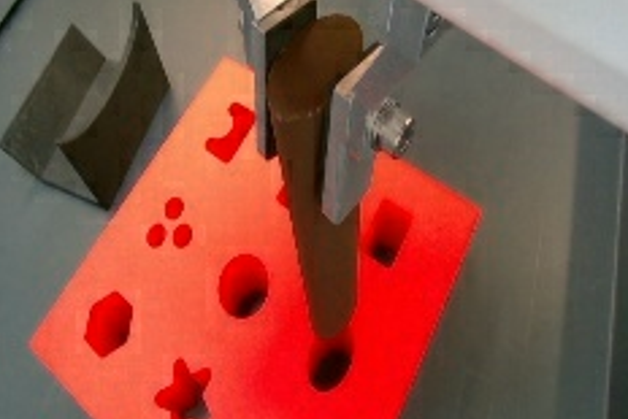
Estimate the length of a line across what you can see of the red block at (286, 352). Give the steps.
Physical size ≈ 22.7 cm
Opposite edges: (99, 242), (395, 416)
Size in pixels = √((395 - 99)² + (416 - 242)²) = 343 px
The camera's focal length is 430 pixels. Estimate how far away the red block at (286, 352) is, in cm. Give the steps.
Distance = focal length × physical size / size in pixels = 430 × 22.7 / 343 = 28.5 cm
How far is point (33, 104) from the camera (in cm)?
39.8
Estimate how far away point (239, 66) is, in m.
0.360
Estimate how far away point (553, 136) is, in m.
0.357
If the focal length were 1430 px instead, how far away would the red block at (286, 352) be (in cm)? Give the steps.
Distance = focal length × physical size / size in pixels = 1430 × 22.7 / 343 = 94.6 cm
